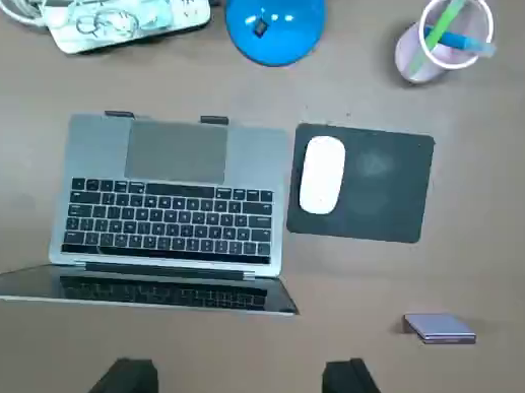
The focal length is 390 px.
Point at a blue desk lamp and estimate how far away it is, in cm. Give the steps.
Location: (275, 30)
Endpoints: (228, 31), (321, 31)
Size in the image = 321 - 228 = 93 px
Actual size ≈ 12.9 cm
Depth = focal length × actual size / size in the image = 390 × 12.9 / 93 = 54.1 cm
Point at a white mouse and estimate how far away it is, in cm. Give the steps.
Location: (325, 150)
Endpoints: (316, 213), (328, 136)
Size in the image = √((328 - 316)² + (213 - 136)²) = 78 px
Actual size ≈ 11.0 cm
Depth = focal length × actual size / size in the image = 390 × 11.0 / 78 = 55.0 cm
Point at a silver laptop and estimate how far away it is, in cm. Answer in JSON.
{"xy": [172, 208], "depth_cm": 53.0}
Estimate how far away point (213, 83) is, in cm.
56.6
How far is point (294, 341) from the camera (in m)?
0.64
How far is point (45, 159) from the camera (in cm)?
58.1
